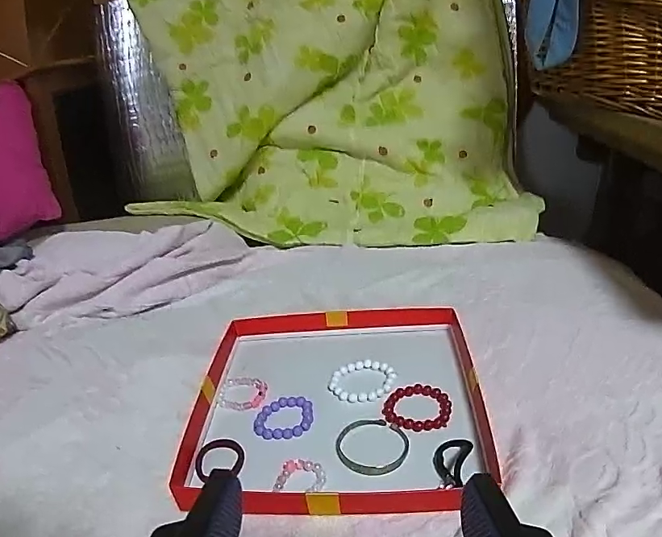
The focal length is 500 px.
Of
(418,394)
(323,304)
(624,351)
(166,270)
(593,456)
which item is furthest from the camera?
(166,270)

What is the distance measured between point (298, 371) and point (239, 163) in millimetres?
684

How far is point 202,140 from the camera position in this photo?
107.5cm

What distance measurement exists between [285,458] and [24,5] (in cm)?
112.6

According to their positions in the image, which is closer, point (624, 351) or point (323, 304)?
point (624, 351)

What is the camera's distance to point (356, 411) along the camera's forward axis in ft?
1.494

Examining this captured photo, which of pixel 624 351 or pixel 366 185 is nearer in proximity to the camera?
pixel 624 351

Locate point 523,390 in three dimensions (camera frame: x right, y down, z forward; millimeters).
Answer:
(200, 122, 475)

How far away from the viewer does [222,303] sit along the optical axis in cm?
71.4

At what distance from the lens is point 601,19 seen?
629 mm

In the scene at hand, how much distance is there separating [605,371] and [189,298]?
1.966 ft

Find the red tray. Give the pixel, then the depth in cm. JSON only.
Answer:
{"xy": [331, 318], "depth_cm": 58.3}

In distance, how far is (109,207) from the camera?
4.010 ft

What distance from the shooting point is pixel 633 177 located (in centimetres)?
104.9

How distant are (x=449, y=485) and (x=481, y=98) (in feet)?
2.891

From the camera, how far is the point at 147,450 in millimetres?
447

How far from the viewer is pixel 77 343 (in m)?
0.663

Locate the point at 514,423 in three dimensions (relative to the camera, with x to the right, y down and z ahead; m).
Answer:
(0.176, 0.145, 0.434)
